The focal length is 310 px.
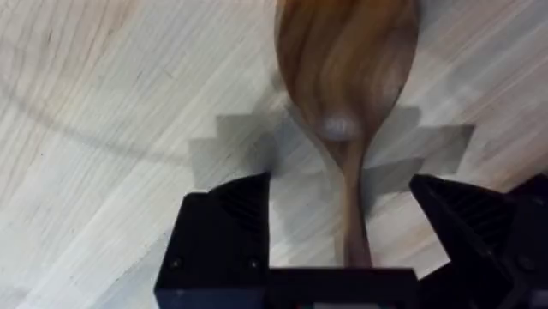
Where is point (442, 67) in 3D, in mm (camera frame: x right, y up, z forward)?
(98, 51, 178)

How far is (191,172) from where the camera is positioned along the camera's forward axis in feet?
0.651

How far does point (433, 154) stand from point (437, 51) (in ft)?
0.237

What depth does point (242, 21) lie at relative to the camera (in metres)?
0.152

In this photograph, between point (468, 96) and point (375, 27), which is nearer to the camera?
point (375, 27)

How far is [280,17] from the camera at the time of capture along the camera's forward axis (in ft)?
0.466

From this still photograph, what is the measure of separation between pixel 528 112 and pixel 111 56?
0.251 metres

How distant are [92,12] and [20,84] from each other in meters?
0.055

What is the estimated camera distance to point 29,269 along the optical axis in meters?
0.232

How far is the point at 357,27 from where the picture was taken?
145mm

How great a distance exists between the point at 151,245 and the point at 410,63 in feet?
0.684

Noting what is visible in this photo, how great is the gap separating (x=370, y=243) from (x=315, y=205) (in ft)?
0.228

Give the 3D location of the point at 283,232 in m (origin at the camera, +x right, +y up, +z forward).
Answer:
(0.009, -0.057, 0.238)

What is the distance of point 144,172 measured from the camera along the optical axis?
0.195 metres

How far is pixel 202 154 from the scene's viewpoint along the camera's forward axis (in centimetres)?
19.2

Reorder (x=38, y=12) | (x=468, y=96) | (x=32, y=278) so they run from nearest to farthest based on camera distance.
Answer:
(x=38, y=12)
(x=468, y=96)
(x=32, y=278)

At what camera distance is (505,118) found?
7.97 inches

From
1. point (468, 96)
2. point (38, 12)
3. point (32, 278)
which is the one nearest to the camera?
point (38, 12)

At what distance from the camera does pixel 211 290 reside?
0.353 ft

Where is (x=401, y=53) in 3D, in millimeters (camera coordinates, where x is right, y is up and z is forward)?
(66, 53, 159)

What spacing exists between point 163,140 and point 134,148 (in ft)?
0.062

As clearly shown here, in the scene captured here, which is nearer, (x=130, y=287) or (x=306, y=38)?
(x=306, y=38)

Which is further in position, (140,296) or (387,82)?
(140,296)
